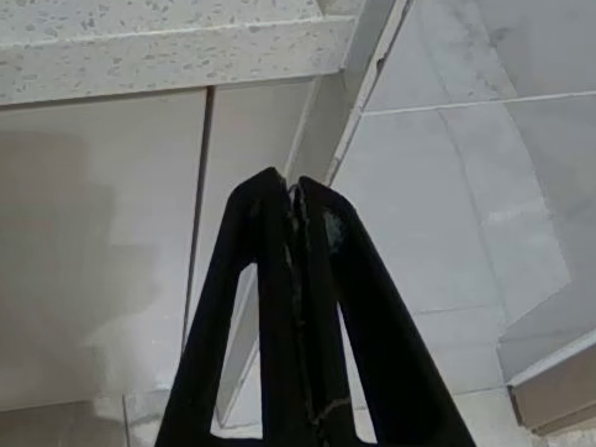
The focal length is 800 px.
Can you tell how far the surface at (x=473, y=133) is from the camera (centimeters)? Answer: 39.1 centimeters.
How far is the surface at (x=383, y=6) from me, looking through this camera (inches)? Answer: 11.3 inches.
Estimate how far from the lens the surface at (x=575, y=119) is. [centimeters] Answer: 39.8 centimeters.
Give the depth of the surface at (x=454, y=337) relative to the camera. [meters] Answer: 0.798 meters.
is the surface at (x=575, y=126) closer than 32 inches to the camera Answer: Yep.
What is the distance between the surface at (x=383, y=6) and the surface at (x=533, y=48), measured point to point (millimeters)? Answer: 77 millimeters.
